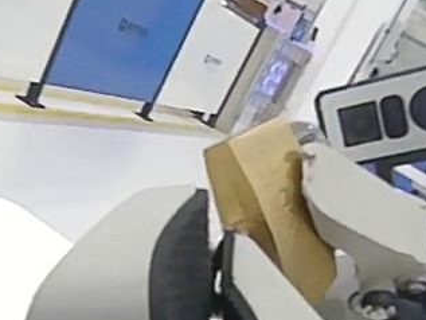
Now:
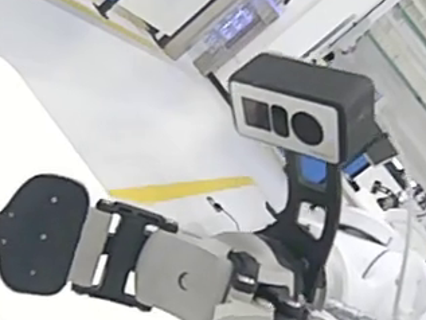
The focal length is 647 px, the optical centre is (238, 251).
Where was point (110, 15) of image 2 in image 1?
[153, 116]
